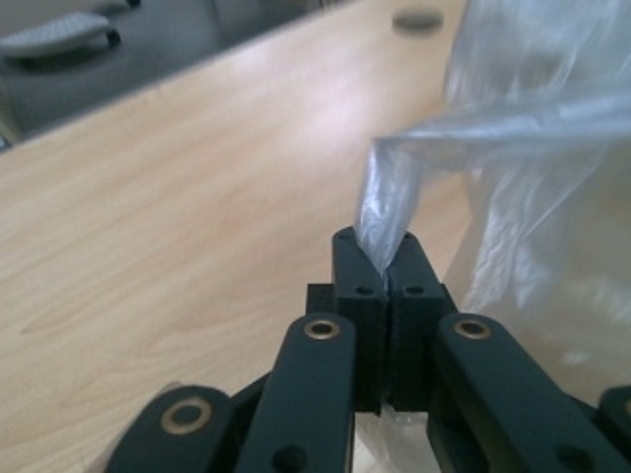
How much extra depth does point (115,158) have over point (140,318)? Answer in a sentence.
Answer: Seen from the camera, point (115,158) lies further off than point (140,318) by about 9.0 cm.
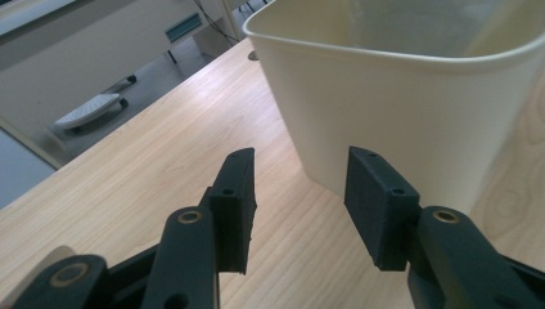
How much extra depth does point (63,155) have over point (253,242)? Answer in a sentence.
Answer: Seen from the camera, point (63,155) lies further off than point (253,242) by about 124.2 cm.
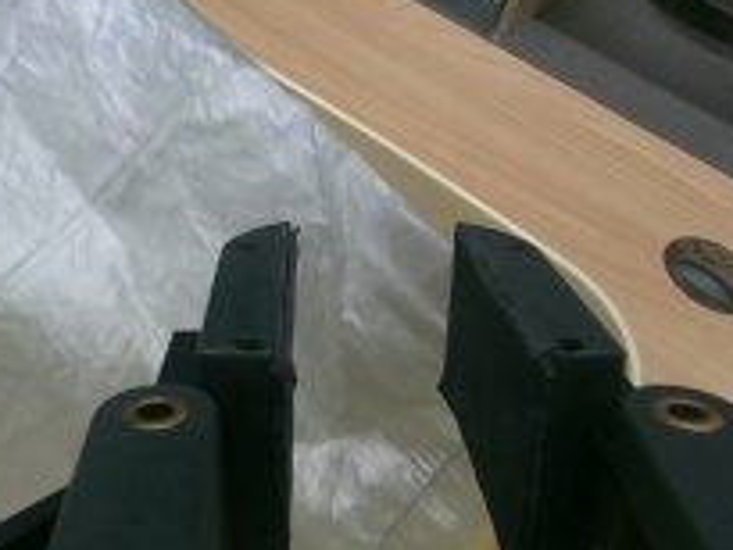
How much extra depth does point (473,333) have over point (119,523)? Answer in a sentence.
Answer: Seen from the camera, point (473,333) lies further off than point (119,523) by about 4.0 cm.
